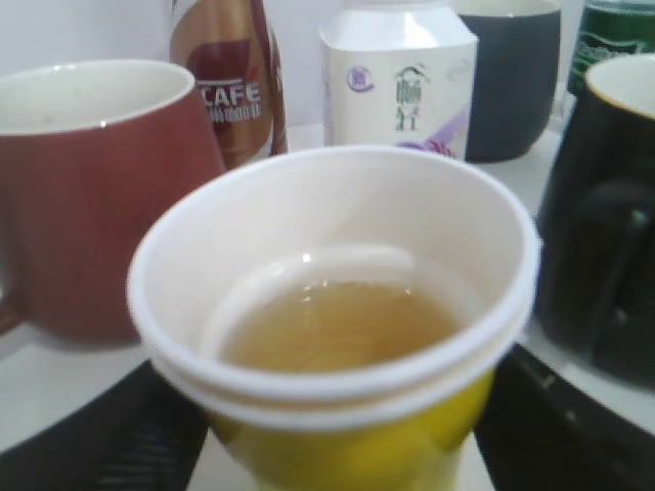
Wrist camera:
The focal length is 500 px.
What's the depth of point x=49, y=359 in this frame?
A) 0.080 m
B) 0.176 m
B

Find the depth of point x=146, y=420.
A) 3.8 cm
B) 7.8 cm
B

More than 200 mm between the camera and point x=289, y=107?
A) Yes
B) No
A

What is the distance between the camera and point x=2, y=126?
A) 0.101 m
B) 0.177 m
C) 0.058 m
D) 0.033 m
B

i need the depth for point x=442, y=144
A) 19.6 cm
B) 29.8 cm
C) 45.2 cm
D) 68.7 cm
A

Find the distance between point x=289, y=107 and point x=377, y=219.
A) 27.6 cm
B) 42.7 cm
A

